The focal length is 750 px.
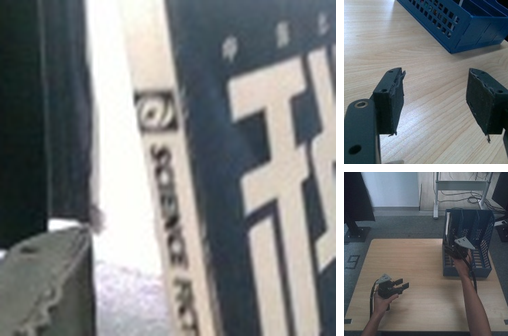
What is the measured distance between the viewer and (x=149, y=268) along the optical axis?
74.85 inches

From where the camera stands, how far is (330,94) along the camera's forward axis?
0.106m

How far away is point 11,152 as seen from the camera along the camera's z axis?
1.495 metres

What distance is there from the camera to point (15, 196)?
1521 mm

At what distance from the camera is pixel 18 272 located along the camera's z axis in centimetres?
8.5

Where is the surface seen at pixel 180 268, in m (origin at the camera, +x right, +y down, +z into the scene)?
(0.002, 0.012, 0.089)

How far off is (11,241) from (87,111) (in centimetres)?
53.0

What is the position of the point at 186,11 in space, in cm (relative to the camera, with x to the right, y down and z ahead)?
(0.2, -1.7, 8.4)

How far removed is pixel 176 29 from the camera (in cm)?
8.3

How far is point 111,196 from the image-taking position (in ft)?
6.743

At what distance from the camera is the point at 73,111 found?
1946 mm

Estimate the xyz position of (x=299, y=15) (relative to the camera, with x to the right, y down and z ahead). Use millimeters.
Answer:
(18, -21, 104)

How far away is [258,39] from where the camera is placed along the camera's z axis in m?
0.096
